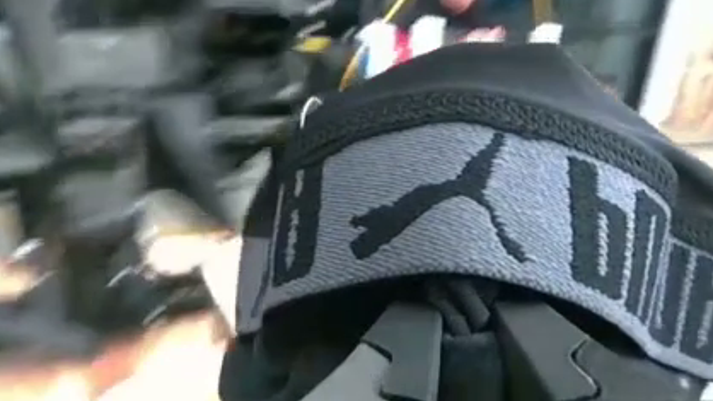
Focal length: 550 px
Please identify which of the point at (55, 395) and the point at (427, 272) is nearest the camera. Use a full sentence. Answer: Comparing the point at (55, 395) with the point at (427, 272), the nearer to the camera is the point at (427, 272).
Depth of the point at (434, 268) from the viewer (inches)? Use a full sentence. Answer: Along the camera's viewing axis, the point at (434, 268) is 3.5 inches out.
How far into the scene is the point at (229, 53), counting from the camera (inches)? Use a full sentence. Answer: The camera depth at the point at (229, 53) is 12.4 inches.
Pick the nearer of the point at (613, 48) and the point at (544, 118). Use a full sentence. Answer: Checking the point at (613, 48) against the point at (544, 118), the one with less depth is the point at (544, 118).
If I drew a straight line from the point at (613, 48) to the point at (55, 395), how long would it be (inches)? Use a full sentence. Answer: The Euclidean distance from the point at (613, 48) to the point at (55, 395) measures 200.2 inches.
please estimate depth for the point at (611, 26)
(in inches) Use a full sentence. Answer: The range from the camera to the point at (611, 26) is 181.2 inches.
